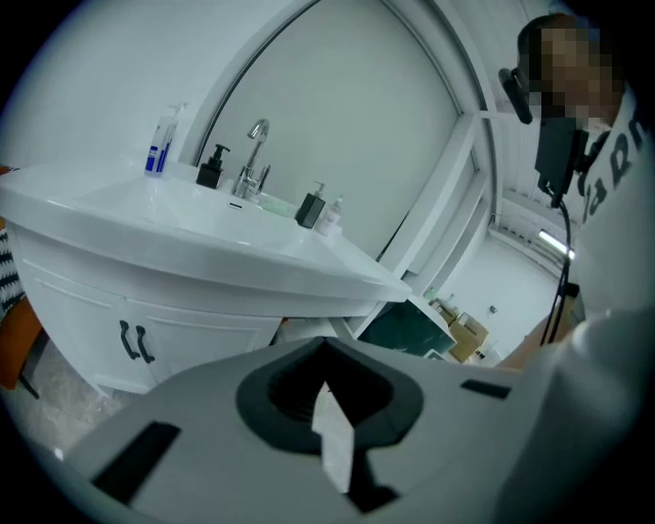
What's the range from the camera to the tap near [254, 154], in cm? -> 42.8
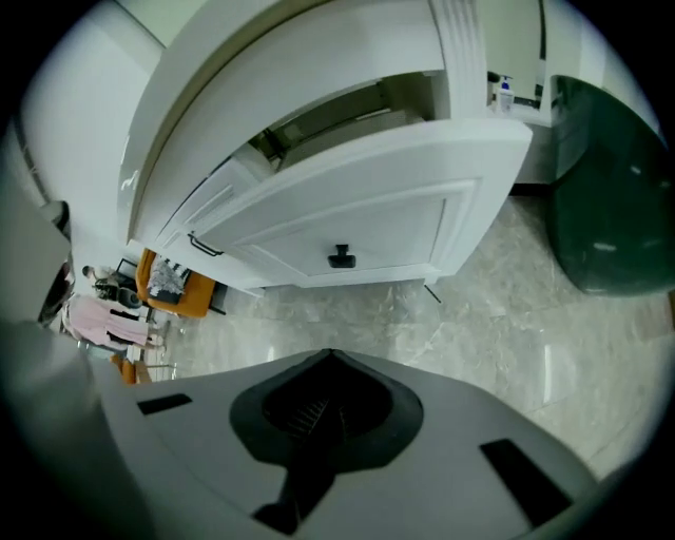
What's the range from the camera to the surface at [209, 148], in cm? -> 15.6
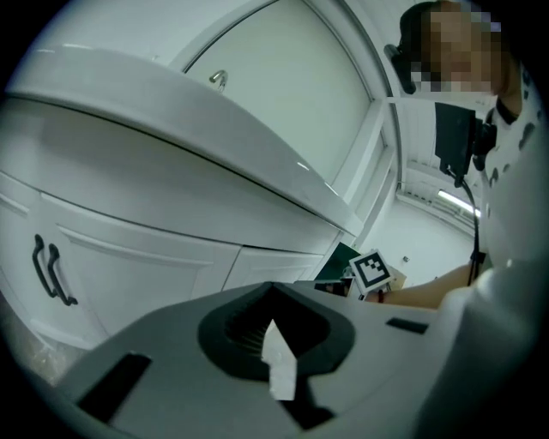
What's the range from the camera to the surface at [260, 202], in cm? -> 17.7
